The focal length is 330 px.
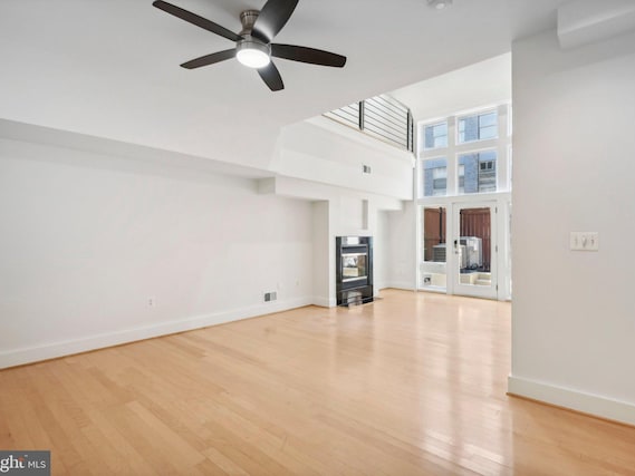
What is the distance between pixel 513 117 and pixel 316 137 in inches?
122

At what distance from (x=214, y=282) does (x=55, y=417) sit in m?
2.58

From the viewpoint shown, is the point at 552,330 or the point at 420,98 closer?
the point at 552,330

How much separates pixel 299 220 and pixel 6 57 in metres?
4.09

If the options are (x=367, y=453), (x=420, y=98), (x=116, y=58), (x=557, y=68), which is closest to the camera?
(x=367, y=453)

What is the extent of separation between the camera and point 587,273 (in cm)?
222

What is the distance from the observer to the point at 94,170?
3784mm

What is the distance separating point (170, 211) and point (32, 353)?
2039 millimetres

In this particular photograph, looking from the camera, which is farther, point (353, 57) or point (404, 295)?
point (404, 295)

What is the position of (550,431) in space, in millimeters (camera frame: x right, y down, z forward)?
(1477, 1228, 2000)

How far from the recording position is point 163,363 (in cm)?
333

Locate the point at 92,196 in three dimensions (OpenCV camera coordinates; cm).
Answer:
(-253, -46, 378)

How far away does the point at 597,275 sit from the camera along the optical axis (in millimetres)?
2178

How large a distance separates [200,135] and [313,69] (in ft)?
5.16

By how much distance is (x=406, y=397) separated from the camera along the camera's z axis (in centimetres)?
251

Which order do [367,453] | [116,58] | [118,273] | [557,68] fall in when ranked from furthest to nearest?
1. [118,273]
2. [116,58]
3. [557,68]
4. [367,453]

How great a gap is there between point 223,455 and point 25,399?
189cm

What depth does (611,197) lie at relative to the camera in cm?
214

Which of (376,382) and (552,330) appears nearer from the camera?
(552,330)

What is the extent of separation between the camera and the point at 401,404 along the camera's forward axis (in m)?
2.41

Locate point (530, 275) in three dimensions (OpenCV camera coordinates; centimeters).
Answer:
(165, 29, 245)

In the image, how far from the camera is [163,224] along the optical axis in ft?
14.2

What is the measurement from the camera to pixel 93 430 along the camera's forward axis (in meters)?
2.18
